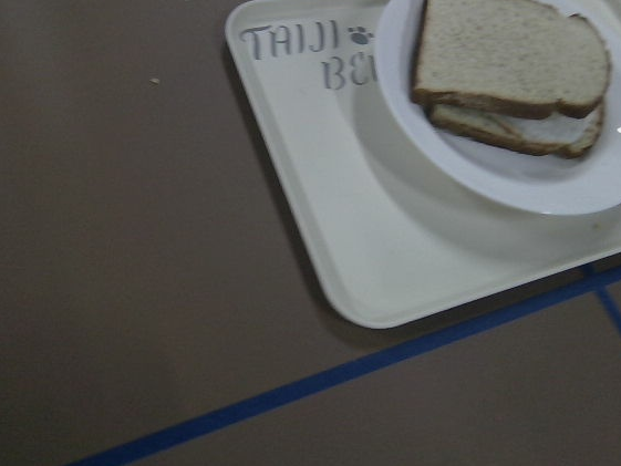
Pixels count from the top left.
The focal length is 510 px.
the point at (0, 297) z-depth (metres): 0.295
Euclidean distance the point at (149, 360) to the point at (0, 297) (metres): 0.092
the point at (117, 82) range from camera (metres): 0.361
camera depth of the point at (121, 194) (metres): 0.330
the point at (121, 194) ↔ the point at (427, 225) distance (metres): 0.204
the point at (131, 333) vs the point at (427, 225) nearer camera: point at (131, 333)
